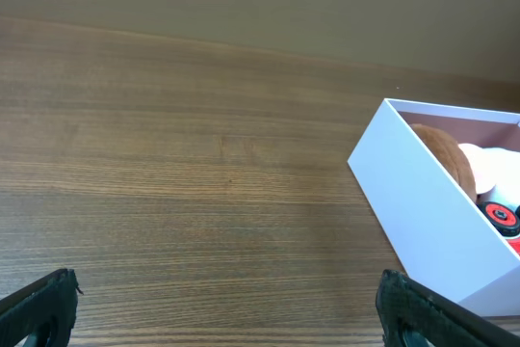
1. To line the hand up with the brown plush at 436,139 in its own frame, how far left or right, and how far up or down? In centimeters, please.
You'd move 19.5 cm right and 2.6 cm down.
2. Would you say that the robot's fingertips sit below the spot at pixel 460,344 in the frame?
No.
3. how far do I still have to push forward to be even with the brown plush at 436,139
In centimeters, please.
20.5 cm or so.
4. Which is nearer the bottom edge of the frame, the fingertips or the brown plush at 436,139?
The fingertips are closer to the bottom edge than the brown plush at 436,139.
